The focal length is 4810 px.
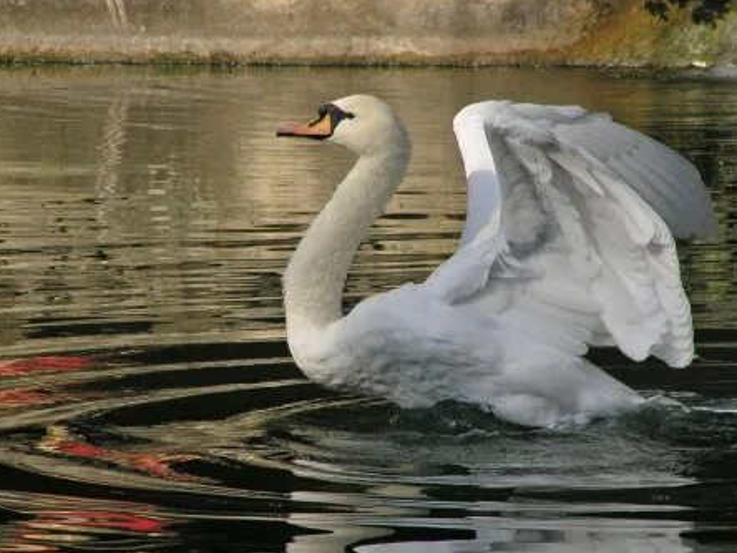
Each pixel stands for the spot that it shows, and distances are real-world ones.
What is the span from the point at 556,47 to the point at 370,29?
1.67 m

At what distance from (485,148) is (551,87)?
2283 cm

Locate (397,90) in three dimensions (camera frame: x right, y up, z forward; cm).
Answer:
(22, 143, 3703)

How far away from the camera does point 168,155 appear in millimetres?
28684

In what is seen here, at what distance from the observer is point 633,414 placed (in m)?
13.4

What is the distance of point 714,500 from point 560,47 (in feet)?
105

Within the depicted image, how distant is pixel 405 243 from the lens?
2051 cm

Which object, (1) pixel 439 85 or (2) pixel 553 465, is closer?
(2) pixel 553 465

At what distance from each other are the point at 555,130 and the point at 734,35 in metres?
29.8

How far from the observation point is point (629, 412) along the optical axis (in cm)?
1347

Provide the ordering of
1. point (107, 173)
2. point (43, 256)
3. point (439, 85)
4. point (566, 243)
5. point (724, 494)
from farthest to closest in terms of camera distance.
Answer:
point (439, 85) → point (107, 173) → point (43, 256) → point (566, 243) → point (724, 494)

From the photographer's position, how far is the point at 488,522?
10546 mm

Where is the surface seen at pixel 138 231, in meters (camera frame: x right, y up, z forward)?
(-1.03, 0.20, 21.57)

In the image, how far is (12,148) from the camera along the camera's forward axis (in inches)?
1146

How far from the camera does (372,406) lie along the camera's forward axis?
1422cm

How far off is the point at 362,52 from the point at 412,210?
19.9 meters

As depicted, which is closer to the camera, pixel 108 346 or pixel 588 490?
pixel 588 490

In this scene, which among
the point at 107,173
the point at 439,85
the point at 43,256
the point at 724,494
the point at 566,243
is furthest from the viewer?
the point at 439,85

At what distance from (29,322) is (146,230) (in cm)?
550

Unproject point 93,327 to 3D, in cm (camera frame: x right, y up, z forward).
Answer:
(-92, -17, 1611)

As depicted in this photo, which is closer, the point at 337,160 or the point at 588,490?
the point at 588,490

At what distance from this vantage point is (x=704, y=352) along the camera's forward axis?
15.5 meters

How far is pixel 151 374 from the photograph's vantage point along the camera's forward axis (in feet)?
47.7
